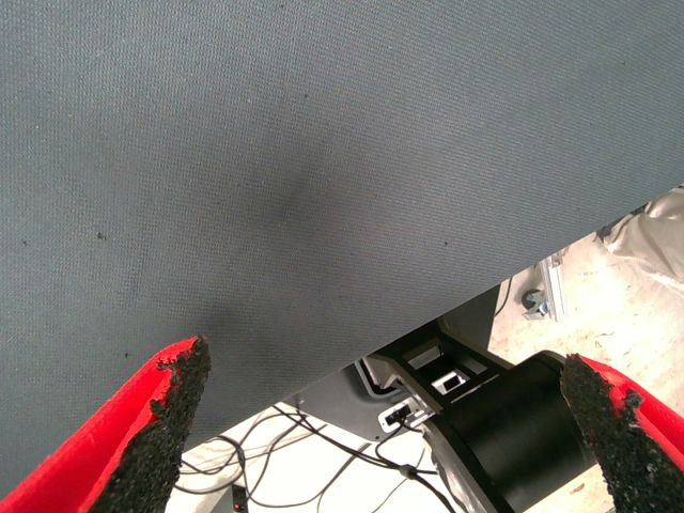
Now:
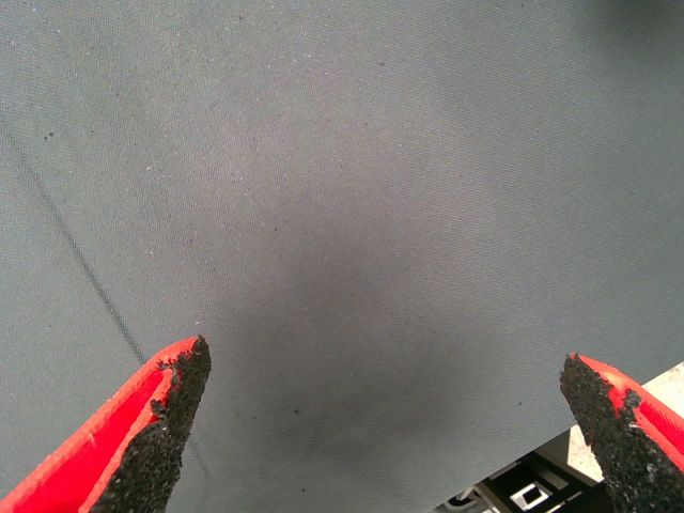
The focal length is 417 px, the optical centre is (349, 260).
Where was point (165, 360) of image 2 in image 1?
on the gripper
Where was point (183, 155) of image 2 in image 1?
out of view
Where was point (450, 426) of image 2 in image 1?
[348, 270]
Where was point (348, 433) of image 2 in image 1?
[195, 273]
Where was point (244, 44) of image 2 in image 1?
out of view
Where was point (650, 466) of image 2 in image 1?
on the gripper
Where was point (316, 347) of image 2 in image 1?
[130, 131]
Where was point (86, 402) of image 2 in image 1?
out of view
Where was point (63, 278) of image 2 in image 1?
out of view
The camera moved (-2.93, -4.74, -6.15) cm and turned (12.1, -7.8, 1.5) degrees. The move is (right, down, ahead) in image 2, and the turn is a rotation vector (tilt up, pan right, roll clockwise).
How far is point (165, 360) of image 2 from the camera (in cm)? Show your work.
Match in image 1: it moves with the camera, so can't triangulate
Estimated depth ≈ 8.5 cm
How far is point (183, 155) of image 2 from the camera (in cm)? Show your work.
Match in image 1: out of view, so can't triangulate
Estimated depth ≈ 16.6 cm
